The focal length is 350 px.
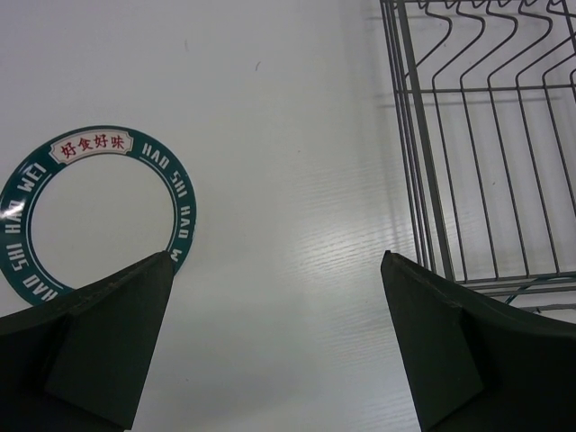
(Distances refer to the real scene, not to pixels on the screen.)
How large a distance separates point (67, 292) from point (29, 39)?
0.27m

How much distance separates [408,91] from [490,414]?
14.25 inches

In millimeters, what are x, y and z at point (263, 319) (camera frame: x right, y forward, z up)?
(-26, 323, -94)

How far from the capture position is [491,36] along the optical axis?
0.40m

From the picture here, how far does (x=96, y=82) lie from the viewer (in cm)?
36.3

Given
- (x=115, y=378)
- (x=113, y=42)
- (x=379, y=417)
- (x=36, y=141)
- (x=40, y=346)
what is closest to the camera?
(x=40, y=346)

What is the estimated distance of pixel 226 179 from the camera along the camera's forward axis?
13.73 inches

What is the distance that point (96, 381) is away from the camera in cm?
9.3

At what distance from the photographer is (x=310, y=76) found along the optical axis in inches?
14.87

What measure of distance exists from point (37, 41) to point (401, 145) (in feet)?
1.31

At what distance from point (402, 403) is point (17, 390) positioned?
320 millimetres

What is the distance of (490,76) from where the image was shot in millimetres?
389

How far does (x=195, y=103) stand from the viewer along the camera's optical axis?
364 mm

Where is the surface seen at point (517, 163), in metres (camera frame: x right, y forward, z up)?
(0.239, 0.369, 0.056)

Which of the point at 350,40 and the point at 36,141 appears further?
the point at 350,40

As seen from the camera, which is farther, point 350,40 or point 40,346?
point 350,40

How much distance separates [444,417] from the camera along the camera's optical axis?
0.305ft

